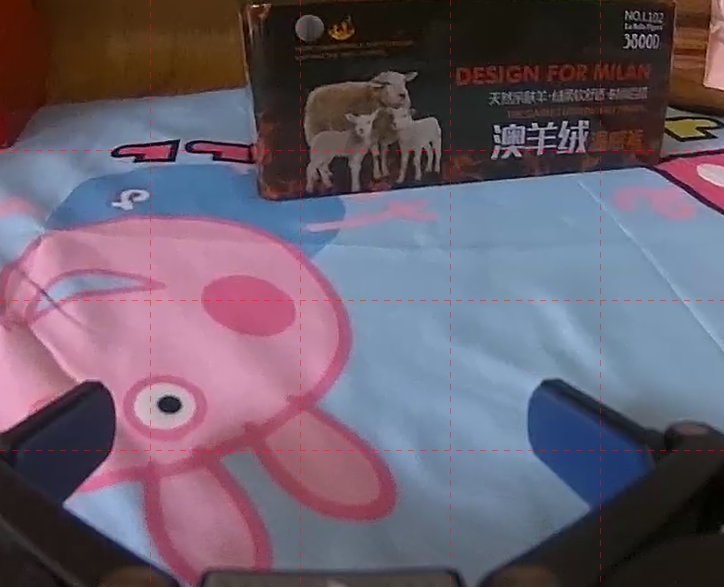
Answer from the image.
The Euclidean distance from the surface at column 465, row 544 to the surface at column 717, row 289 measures 5.7 inches.
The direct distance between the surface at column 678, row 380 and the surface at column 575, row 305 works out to 1.8 inches.
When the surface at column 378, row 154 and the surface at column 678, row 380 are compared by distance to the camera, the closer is the surface at column 678, row 380.
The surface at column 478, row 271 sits 9.2 inches from the camera.
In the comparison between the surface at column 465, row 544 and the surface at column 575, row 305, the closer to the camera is the surface at column 465, row 544.
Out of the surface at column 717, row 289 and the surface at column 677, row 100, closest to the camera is the surface at column 717, row 289.
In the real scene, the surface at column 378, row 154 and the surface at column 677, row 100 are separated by 9.9 inches, point to point.
